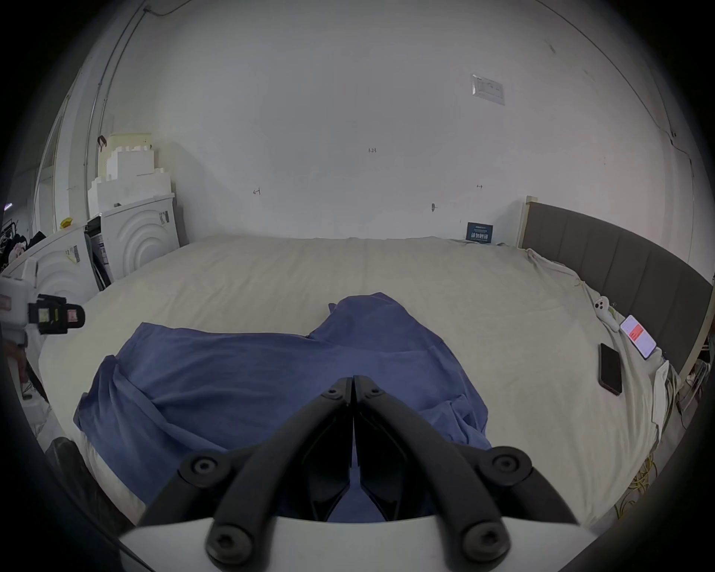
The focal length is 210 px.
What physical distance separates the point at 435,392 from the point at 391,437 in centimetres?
22.3

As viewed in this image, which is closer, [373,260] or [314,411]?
[314,411]

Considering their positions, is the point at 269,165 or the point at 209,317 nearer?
the point at 209,317

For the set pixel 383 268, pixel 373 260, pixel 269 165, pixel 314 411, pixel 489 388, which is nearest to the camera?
pixel 314 411

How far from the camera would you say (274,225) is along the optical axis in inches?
43.47

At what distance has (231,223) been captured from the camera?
1102 millimetres

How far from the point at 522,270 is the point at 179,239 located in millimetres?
1984

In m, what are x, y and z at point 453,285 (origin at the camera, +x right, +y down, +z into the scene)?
(0.265, -0.004, 0.548)

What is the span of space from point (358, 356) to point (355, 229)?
0.893 m

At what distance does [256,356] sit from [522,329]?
524mm

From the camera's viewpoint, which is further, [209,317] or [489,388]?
[209,317]

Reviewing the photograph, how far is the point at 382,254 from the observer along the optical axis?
0.786 meters

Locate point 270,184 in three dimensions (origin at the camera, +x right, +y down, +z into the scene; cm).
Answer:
(-47.6, -55.6, 100.4)

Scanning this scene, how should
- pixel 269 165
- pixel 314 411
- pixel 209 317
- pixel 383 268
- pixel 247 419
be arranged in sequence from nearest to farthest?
1. pixel 314 411
2. pixel 247 419
3. pixel 209 317
4. pixel 383 268
5. pixel 269 165

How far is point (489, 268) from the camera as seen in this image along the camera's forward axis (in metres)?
0.660

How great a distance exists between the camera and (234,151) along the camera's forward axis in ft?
2.998

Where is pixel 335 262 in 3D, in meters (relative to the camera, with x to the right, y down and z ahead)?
(-0.075, -0.081, 0.697)

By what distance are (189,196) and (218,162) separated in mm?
319

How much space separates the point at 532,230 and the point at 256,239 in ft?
4.874

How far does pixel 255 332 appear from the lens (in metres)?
0.359

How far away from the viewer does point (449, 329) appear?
1.261 feet

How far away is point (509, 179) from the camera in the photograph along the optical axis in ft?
3.029

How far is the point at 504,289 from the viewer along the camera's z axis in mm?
523
